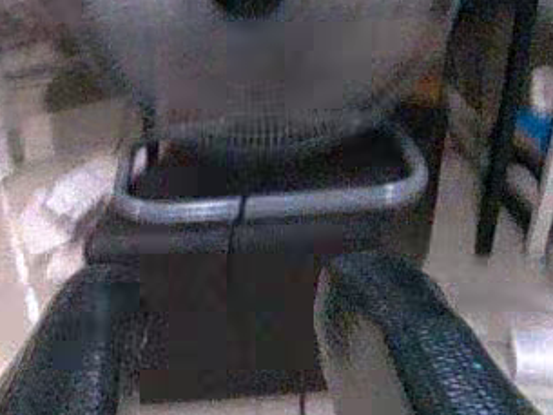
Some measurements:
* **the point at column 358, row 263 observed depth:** 9.3 centimeters
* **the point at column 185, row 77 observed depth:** 87.5 centimeters
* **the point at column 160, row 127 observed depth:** 93.1 centimeters
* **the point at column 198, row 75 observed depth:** 87.2 centimeters
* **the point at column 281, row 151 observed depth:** 94.8 centimeters
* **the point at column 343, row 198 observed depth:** 93.3 centimeters
